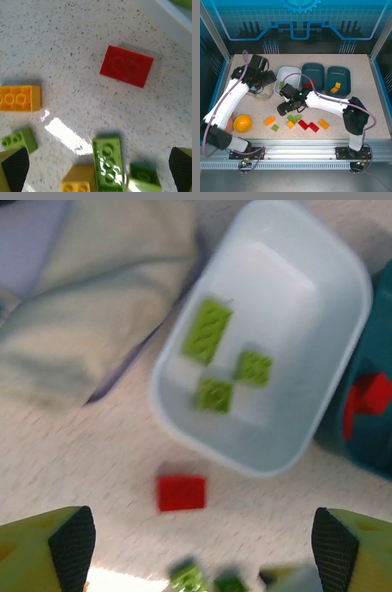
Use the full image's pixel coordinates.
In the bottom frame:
[request] relative position of the pale crumpled bag @ x=88, y=302 wrt fingertips in gripper coords
A rough figure will do.
[reply] 0.09 meters left, 0.02 meters up, 0.21 meters forward
[request] Align with the white tray @ x=309, y=412: left or right?
[reply] right
[request] How long is a straight line from the fingertips to the red brick @ x=368, y=397? A rough figure will do.
[reply] roughly 0.35 meters
